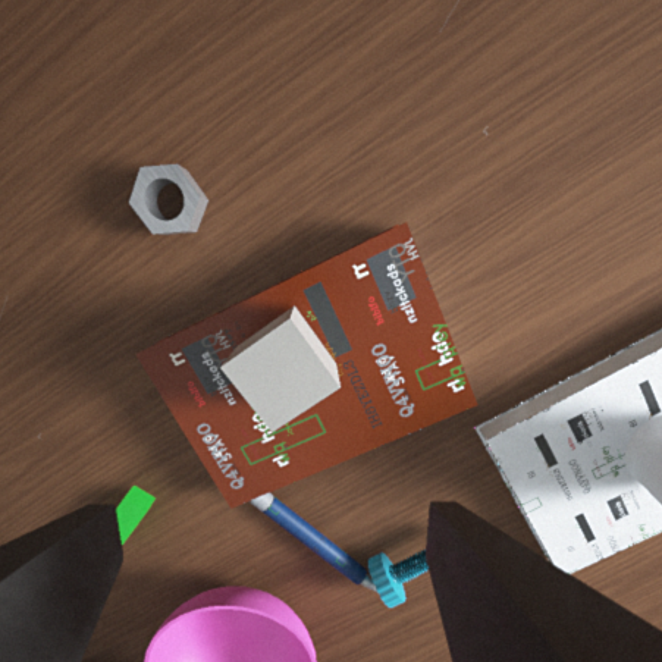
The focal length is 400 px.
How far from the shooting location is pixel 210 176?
0.27 m

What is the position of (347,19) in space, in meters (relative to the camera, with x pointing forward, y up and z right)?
(0.255, 0.183, 0.009)

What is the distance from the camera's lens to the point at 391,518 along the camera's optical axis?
0.33 metres

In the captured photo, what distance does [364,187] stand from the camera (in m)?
0.27

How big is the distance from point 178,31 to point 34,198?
0.14 metres

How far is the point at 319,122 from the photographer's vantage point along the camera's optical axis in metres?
0.27

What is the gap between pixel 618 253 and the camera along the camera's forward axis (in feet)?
0.95

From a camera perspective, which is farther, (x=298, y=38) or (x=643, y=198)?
(x=643, y=198)

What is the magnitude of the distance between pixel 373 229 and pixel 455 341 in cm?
10.0

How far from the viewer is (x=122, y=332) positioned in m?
0.28

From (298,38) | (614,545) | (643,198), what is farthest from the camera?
(614,545)

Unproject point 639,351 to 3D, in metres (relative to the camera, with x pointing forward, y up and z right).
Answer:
(0.293, -0.016, 0.217)

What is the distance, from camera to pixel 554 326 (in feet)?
0.98

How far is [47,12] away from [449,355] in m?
0.32

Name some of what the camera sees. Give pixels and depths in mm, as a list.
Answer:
- marker (313,539): 310 mm
- book (367,345): 267 mm
- bolt (395,576): 309 mm
- block (282,370): 218 mm
- nut (150,194): 257 mm

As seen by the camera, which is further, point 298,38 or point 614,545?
point 614,545

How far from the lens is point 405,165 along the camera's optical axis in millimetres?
272

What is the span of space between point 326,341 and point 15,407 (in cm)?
24.5
